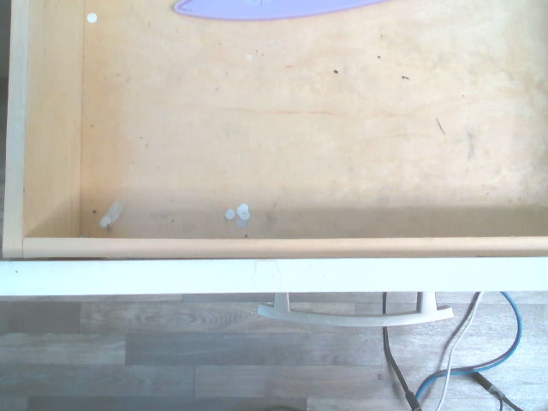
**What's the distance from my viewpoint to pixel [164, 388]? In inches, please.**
Roughly 41.8 inches.

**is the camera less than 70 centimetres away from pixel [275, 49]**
Yes.

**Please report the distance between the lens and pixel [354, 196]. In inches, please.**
Roughly 14.4 inches.

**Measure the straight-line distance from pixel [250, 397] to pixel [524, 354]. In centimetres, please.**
Roughly 55.4 centimetres.

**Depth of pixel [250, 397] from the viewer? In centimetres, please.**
Roughly 105.6 centimetres.

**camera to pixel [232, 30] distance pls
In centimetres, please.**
Roughly 37.9 centimetres.

